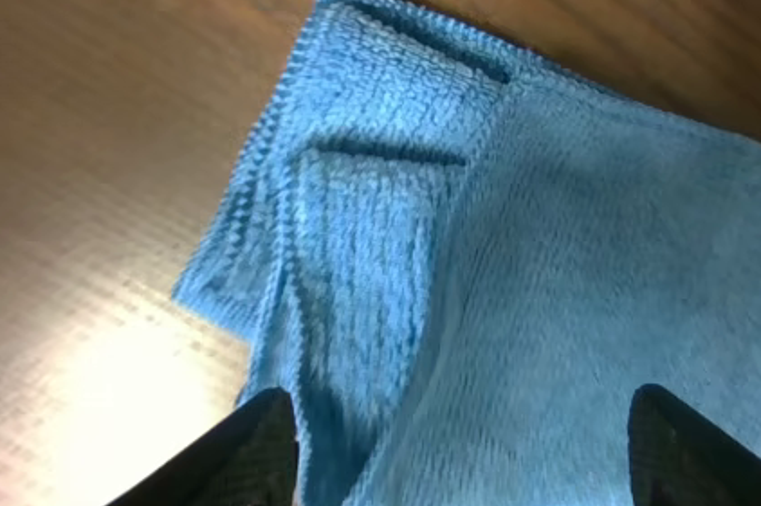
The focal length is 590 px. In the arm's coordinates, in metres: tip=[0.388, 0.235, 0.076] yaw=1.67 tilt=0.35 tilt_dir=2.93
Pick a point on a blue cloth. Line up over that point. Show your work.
Blue cloth: pixel (502, 247)
Spot straight below the gripper: (432, 336)
Offset right in the picture ≈ 0.018 m
Offset up in the picture ≈ 0.021 m
Picture right, in the arm's axes = (cos(yaw), sin(yaw)) = (cos(1.67), sin(1.67)) = (-0.099, 0.995)
Picture up, in the arm's axes = (-sin(yaw), cos(yaw)) = (-0.995, -0.099)
Move = offset right × picture right + offset up × picture up = 0.018 × (-0.099, 0.995) + 0.021 × (-0.995, -0.099) = (-0.023, 0.016) m
Target = tip + move = (0.388, 0.235) + (-0.023, 0.016) = (0.365, 0.251) m
Distance to move = √((-0.023)² + 0.016²) = 0.028 m
Already lined up (within 0.02 m)? 0.028 ≥ 0.02, so no
